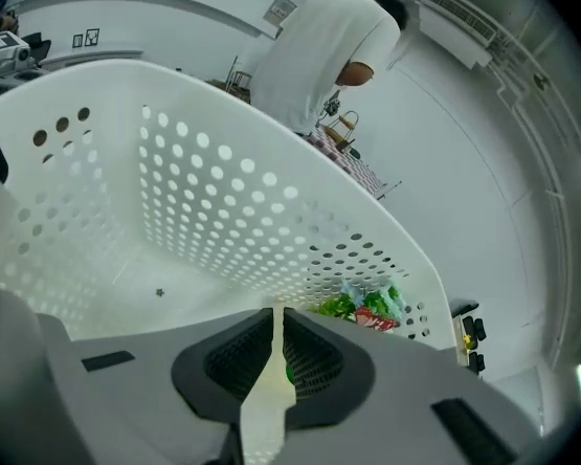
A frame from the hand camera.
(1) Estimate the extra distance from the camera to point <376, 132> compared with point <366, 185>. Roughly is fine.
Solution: 0.9 m
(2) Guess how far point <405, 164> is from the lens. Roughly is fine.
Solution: 1.9 m
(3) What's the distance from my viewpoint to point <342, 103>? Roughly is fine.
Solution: 2.1 m
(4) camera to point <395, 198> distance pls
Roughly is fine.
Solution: 2.2 m
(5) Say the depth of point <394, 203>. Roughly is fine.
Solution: 2.3 m
